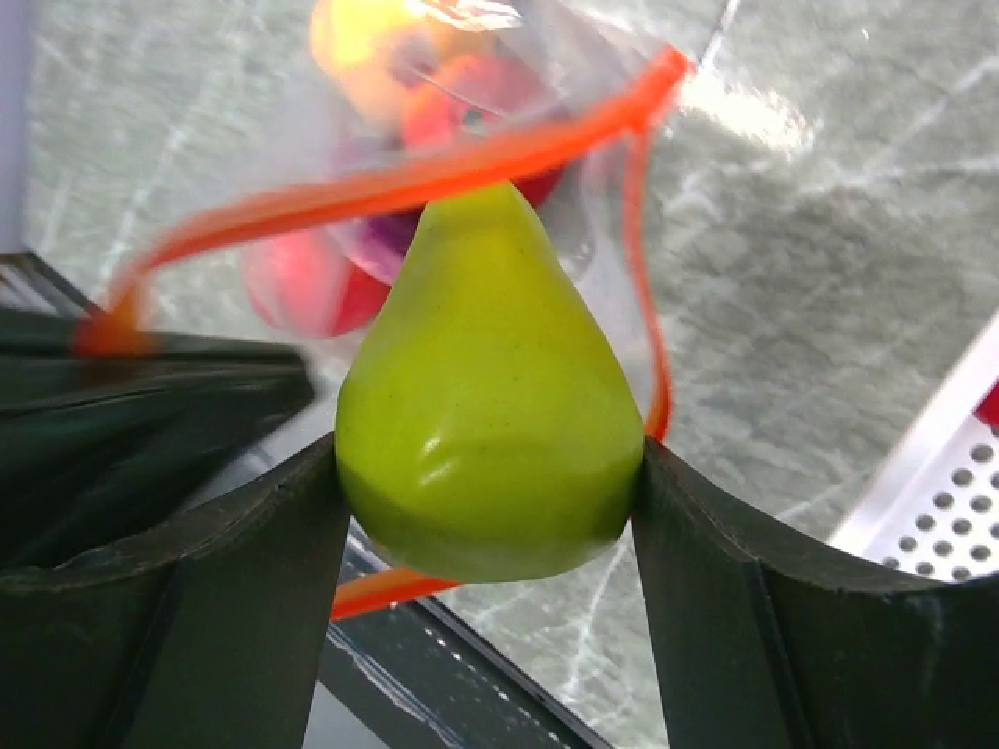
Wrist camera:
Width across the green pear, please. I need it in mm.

61

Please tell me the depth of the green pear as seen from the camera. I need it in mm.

113

